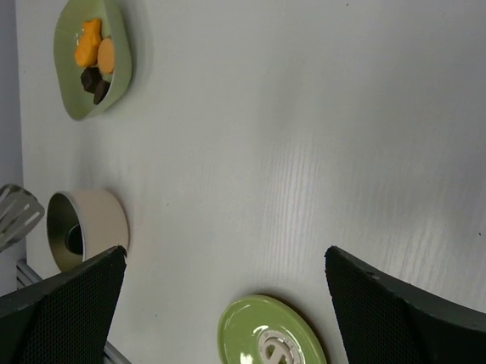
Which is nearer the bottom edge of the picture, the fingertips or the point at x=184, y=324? the point at x=184, y=324
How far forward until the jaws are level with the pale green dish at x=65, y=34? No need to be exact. ~15 inches
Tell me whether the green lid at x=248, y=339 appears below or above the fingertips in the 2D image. below
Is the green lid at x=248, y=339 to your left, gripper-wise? no
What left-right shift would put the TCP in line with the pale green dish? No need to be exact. left 9 inches
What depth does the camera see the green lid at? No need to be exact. ~12 inches
